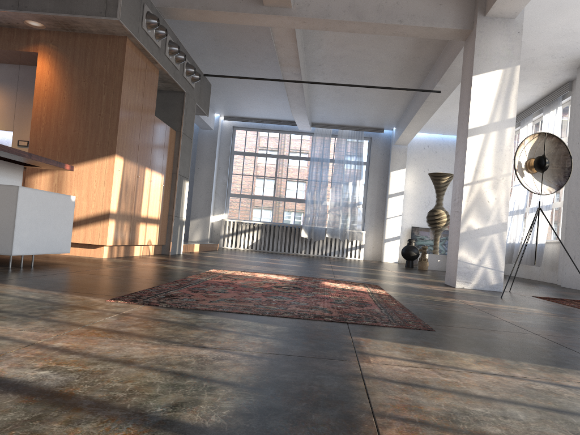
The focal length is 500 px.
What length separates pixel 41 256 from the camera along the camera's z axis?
546 cm

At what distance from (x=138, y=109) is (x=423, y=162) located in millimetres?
10345

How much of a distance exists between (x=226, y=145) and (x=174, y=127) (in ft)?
23.5

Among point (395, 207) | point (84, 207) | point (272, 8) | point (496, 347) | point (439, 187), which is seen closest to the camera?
point (496, 347)

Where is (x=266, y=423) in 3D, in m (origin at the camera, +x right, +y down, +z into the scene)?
(-0.10, 0.44, 1.14)

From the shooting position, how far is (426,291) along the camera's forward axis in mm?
5234

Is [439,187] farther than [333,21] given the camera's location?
Yes

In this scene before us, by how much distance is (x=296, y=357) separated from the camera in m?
1.82

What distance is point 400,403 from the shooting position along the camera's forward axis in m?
1.38

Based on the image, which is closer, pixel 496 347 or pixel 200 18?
pixel 496 347

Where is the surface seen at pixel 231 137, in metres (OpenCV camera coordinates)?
(-2.46, -2.78, 15.41)

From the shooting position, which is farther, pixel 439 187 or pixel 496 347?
pixel 439 187

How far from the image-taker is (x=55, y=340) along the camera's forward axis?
175cm

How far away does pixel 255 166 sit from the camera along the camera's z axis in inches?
605

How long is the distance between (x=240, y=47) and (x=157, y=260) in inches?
194

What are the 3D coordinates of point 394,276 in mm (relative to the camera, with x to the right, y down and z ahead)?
(1282, 734, 7727)

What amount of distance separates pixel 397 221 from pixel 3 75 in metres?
10.7

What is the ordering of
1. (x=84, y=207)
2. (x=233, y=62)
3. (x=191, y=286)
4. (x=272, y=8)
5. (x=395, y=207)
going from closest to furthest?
(x=191, y=286) → (x=84, y=207) → (x=272, y=8) → (x=233, y=62) → (x=395, y=207)

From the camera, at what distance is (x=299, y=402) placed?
4.31ft

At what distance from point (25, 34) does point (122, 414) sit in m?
6.52

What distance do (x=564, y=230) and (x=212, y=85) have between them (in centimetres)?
841

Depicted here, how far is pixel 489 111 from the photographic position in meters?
6.36

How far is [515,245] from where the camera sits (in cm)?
1157
